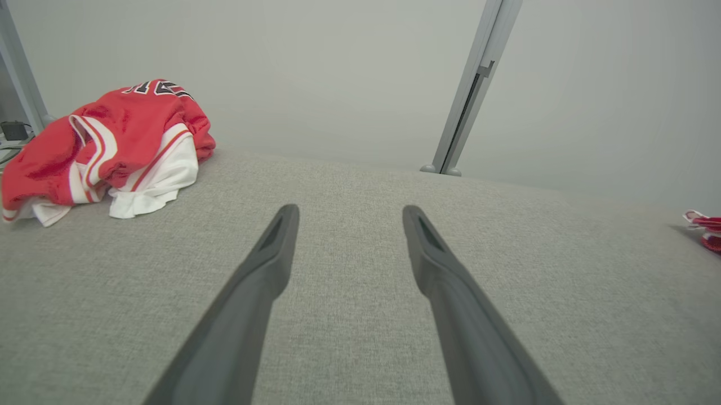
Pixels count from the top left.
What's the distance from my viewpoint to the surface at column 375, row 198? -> ~31.3 centimeters
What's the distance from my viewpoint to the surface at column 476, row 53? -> ~56.7 centimeters
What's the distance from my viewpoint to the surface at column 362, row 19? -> ~53.0 centimeters
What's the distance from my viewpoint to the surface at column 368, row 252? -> ~23.7 centimeters
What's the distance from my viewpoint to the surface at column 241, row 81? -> ~59.2 centimeters
